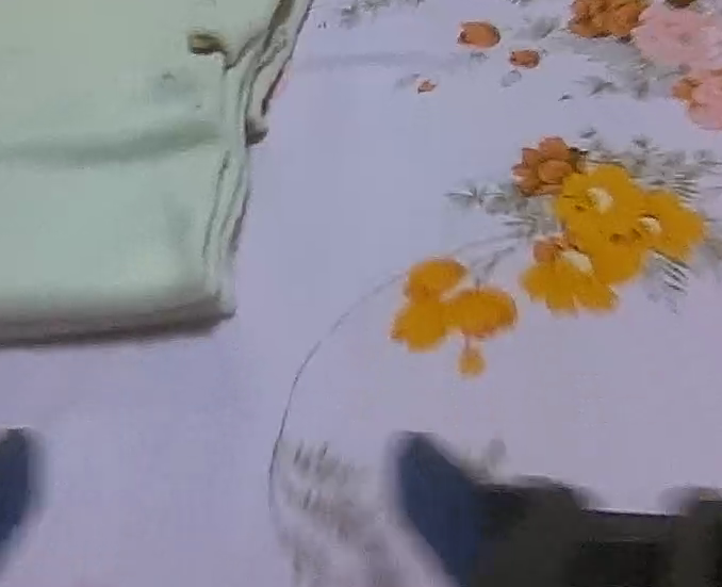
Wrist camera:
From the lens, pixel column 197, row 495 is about 221 mm away.
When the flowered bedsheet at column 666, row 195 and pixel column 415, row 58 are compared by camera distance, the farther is pixel column 415, row 58.
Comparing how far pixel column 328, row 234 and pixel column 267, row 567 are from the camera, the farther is pixel column 328, row 234.
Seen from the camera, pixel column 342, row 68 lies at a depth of 357 mm.
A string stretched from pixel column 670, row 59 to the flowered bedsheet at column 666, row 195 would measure 92 mm.
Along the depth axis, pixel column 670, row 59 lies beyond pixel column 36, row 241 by 45 mm.
